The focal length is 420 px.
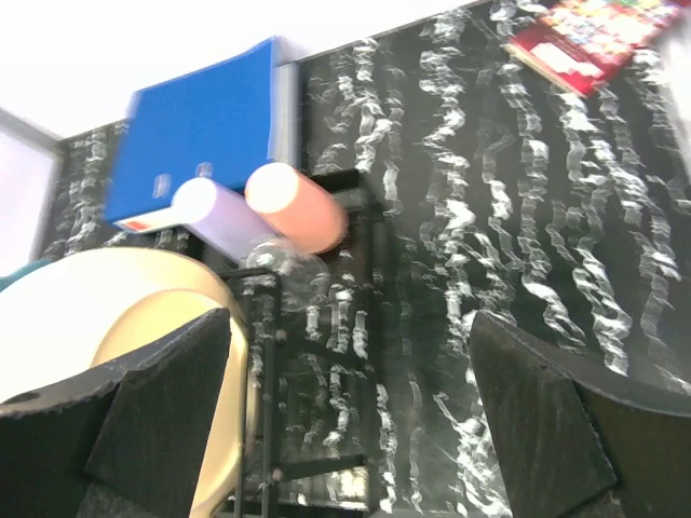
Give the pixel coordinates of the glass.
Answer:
(282,270)

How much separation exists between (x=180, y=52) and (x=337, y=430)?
26.25 inches

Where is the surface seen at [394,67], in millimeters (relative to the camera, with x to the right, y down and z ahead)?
(71, -311, 666)

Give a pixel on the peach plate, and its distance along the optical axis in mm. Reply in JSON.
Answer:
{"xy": [139, 335], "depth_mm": 243}

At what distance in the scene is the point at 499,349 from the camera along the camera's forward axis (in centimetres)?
11.7

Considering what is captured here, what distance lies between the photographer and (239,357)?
0.979 ft

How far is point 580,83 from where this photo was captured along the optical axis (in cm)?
54.3

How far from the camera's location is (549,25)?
57.8 cm

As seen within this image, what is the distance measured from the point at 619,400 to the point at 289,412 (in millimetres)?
525

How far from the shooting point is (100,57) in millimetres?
728

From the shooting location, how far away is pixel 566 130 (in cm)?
53.5

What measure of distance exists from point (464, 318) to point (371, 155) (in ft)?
0.910

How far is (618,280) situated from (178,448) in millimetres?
492

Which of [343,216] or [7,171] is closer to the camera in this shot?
[343,216]

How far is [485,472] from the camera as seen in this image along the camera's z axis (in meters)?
0.451

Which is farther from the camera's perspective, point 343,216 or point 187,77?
point 187,77

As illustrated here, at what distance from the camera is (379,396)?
516mm

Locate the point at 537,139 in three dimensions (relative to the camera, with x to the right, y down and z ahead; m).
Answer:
(0.243, -0.161, 0.545)

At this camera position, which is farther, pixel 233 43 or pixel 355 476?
pixel 233 43
